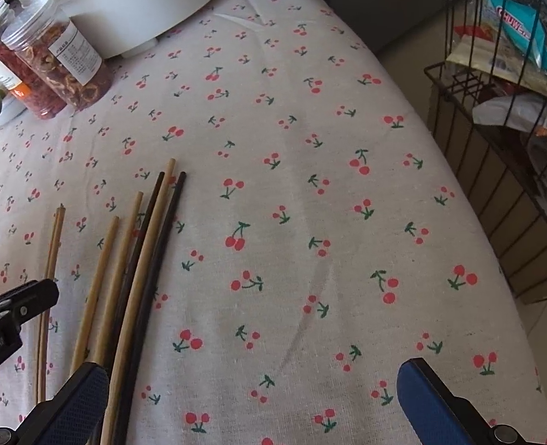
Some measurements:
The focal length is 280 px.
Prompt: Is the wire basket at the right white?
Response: No, the wire basket is black.

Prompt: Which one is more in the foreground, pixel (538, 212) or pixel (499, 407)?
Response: pixel (499, 407)

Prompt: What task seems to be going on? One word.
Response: Sorting

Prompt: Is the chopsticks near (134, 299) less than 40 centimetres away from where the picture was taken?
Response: yep

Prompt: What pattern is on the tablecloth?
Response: Small red cherries with green leaves

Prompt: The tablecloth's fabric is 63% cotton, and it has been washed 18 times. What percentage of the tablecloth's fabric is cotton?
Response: The tablecloth's fabric is 63% cotton.

